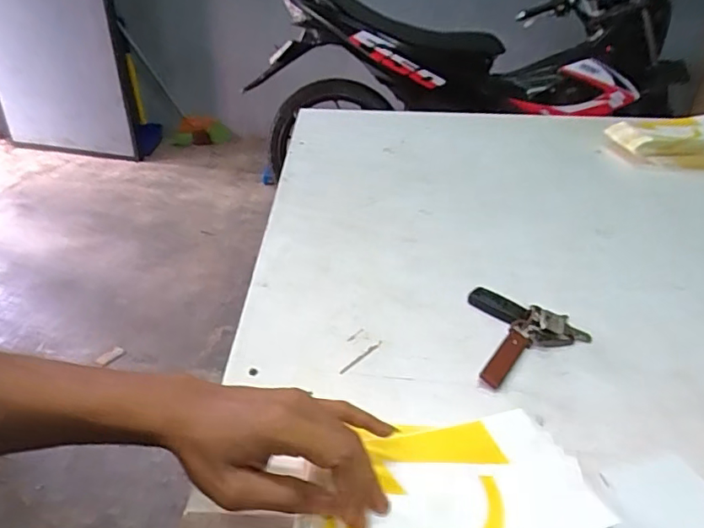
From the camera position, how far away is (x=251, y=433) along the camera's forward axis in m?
0.31

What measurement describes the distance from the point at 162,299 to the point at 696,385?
1659 mm

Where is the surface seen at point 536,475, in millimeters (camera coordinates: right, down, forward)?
(130, 149, 372)

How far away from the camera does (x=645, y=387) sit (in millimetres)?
504

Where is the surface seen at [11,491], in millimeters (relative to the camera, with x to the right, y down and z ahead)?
(-779, 519, 1183)

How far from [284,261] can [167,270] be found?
4.716 feet

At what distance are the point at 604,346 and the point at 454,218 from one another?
0.30 m

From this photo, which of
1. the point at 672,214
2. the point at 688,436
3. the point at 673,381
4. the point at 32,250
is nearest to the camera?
the point at 688,436

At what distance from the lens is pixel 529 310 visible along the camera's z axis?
0.58 meters

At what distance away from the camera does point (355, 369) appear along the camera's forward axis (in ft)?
1.69

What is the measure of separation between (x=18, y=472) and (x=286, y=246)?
0.99m

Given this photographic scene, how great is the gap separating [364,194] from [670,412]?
521mm

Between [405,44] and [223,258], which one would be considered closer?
[405,44]

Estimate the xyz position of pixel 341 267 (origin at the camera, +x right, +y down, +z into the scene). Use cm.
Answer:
(-1.5, 0.5, 68.2)

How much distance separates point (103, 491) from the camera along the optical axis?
3.821 ft

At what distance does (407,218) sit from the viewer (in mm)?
789

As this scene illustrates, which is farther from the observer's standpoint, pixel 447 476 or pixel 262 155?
pixel 262 155

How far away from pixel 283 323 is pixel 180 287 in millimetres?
1405

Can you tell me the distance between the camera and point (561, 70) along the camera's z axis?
5.318 ft

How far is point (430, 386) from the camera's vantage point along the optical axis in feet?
1.63

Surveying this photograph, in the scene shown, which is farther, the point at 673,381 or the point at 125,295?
the point at 125,295

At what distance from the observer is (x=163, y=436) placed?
330mm

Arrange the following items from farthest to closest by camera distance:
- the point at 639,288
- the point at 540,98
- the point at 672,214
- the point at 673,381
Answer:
the point at 540,98
the point at 672,214
the point at 639,288
the point at 673,381
